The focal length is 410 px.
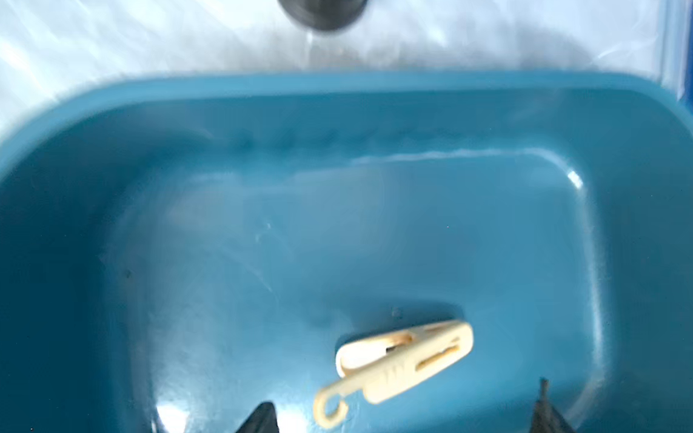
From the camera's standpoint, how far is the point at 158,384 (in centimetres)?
17.0

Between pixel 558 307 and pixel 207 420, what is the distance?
166mm

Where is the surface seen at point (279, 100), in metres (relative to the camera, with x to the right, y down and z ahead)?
(-0.018, -0.031, 0.119)

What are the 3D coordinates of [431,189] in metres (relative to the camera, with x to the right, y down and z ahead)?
(0.041, -0.012, 0.187)

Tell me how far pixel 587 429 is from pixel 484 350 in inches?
2.52

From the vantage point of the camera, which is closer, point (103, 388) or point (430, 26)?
point (103, 388)

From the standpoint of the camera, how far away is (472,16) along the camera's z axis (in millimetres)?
195

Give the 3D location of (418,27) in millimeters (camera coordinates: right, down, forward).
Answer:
(35, -86, 190)

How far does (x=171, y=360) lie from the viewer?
0.171 metres

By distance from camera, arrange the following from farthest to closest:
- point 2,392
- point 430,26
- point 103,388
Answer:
1. point 430,26
2. point 103,388
3. point 2,392

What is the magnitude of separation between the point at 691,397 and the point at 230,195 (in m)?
0.209

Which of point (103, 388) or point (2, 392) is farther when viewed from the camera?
point (103, 388)

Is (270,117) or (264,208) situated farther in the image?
(264,208)

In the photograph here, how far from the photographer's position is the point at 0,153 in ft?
0.345

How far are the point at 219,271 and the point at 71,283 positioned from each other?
0.150 feet

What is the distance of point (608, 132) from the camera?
0.163 m

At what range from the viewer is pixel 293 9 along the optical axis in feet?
0.567

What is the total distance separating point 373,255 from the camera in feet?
0.602

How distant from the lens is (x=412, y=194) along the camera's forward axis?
18.6 cm

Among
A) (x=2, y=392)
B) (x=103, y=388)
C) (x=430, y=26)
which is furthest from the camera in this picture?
(x=430, y=26)

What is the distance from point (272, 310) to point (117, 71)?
0.350 ft

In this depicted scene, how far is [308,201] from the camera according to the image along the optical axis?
17.9cm

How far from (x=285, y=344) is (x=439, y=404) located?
2.99 inches
